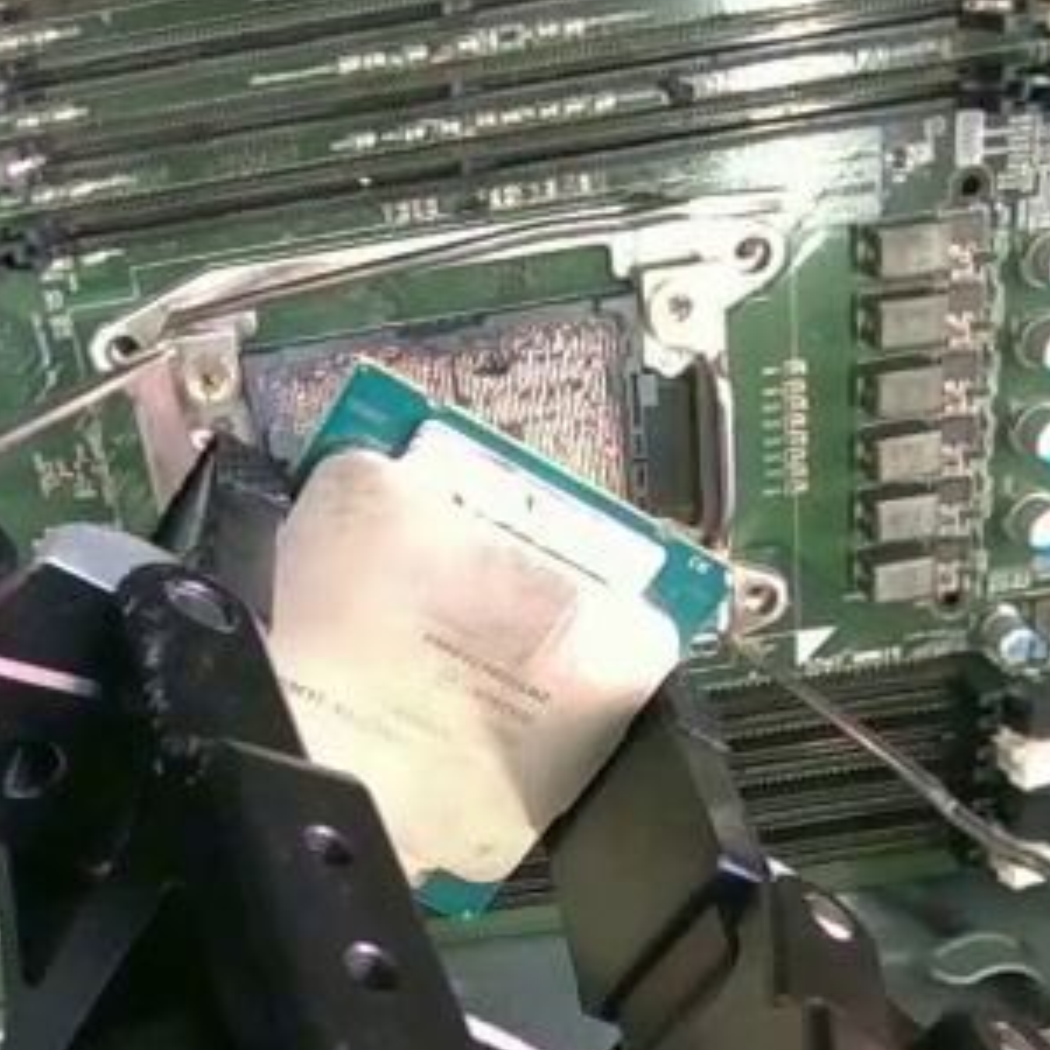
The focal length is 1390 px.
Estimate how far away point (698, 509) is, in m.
0.220
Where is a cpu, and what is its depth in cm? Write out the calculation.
Location: (474, 666)
Opposite edges: (278, 559), (610, 748)
Size in the image = sqrt((610 - 278)^2 + (748 - 559)^2) = 382 px
Physical size ≈ 4.1 cm
Depth = focal length * physical size / size in the image = 1390 * 4.1 / 382 = 14.9 cm
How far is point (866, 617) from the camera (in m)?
0.231
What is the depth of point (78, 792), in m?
0.110
